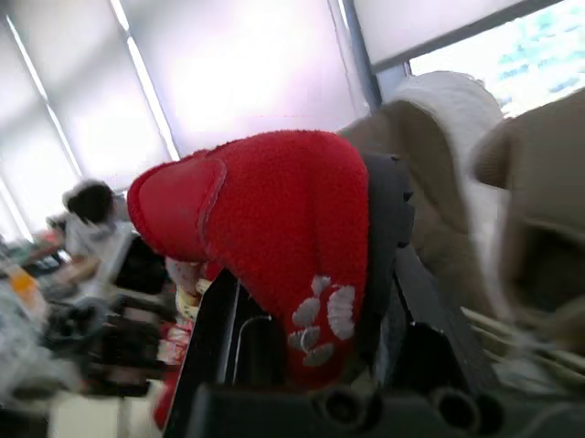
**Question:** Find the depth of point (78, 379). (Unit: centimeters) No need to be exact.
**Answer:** 21

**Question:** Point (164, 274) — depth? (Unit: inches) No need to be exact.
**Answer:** 10

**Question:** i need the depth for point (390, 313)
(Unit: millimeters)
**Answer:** 65

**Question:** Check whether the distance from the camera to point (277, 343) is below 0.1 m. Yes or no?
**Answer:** yes

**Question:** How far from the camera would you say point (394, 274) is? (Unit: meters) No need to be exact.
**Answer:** 0.07

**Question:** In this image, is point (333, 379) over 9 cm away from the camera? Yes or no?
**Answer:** no

